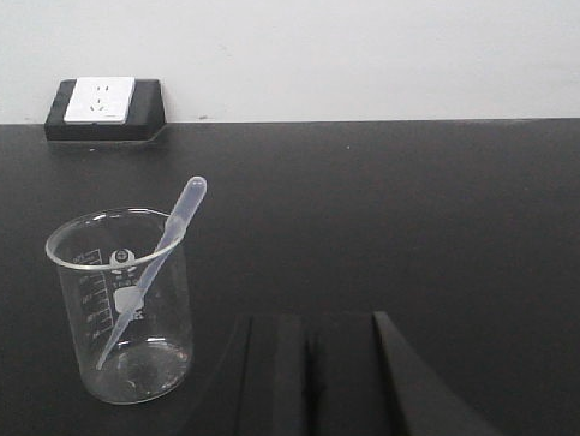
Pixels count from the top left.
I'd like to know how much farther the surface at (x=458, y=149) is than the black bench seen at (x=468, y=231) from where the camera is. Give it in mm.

201 mm

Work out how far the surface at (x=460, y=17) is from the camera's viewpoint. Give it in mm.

800 mm

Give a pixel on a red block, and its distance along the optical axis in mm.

This image doesn't seem to have a red block in it.

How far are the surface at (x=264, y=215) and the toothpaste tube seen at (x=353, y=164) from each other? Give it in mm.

I'd need a view that shows the toothpaste tube, and this one doesn't.

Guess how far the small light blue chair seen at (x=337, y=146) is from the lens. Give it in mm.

I don't see a small light blue chair.

